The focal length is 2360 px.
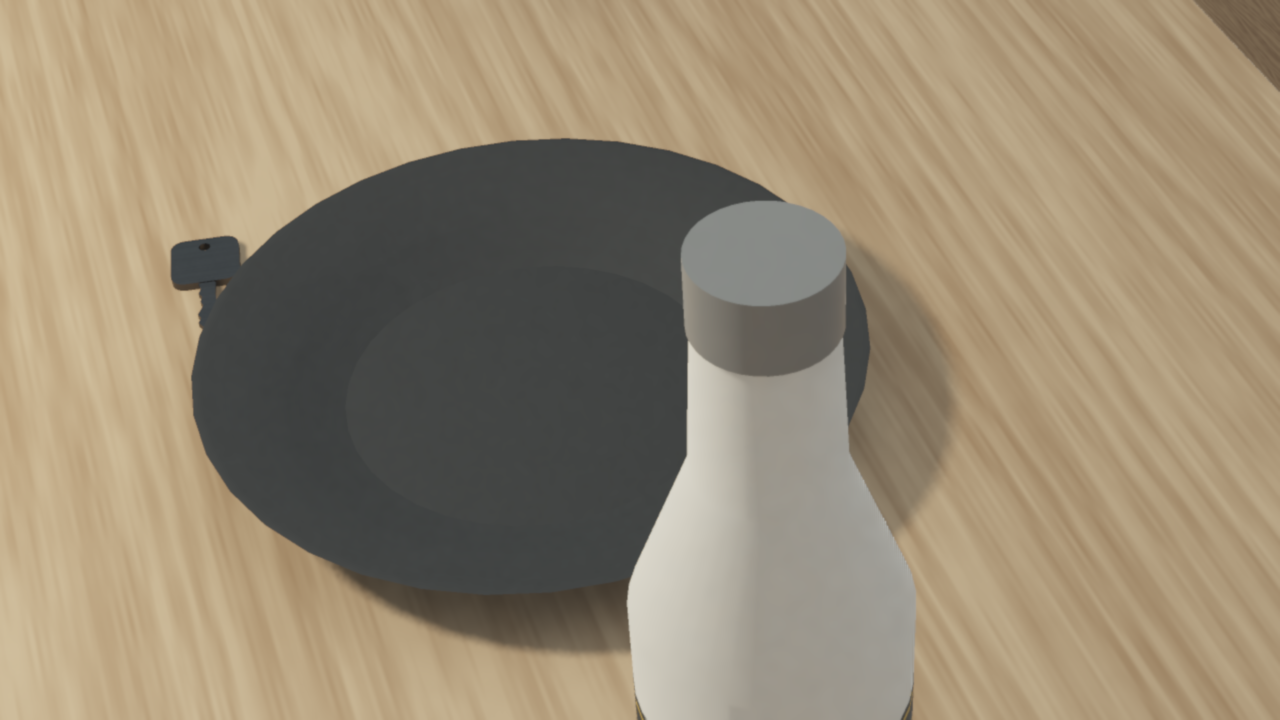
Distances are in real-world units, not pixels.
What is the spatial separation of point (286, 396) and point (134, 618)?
8.9cm

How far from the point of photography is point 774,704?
46.8 centimetres

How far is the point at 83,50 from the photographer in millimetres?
900

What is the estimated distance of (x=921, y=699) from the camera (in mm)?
644

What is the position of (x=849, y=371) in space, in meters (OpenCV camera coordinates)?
(0.063, 0.003, 0.711)

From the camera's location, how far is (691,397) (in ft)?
1.466

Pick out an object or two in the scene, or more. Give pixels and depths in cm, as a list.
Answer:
- bottle (769, 500): 44.9 cm
- key (204, 268): 79.4 cm

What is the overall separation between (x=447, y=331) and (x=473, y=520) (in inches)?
3.40

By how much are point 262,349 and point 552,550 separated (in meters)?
0.128

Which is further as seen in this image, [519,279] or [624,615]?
[519,279]

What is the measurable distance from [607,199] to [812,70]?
11.7 cm

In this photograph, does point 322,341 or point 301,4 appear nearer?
point 322,341

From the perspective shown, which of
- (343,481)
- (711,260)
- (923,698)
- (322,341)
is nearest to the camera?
(711,260)

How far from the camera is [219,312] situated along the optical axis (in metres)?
0.745

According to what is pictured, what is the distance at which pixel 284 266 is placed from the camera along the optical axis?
2.513ft

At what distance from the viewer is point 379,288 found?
0.773 meters

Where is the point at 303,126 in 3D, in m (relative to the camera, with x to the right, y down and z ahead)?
(-0.122, -0.085, 0.856)

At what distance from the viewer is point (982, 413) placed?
0.726m
